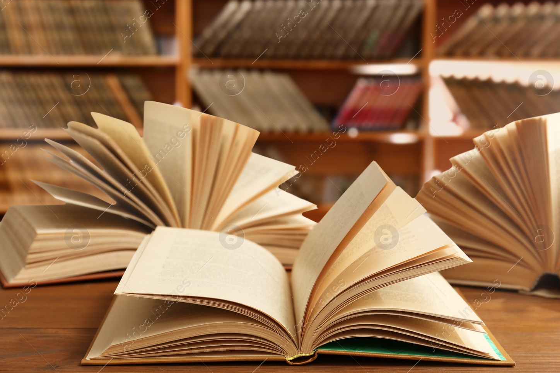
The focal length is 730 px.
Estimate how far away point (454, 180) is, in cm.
60.6
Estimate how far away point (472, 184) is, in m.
0.607
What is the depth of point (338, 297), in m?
0.480
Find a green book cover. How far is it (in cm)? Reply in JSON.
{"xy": [398, 347], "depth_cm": 49.3}
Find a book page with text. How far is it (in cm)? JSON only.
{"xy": [172, 149], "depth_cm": 64.8}
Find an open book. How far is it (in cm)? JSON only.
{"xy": [304, 310], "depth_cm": 48.0}
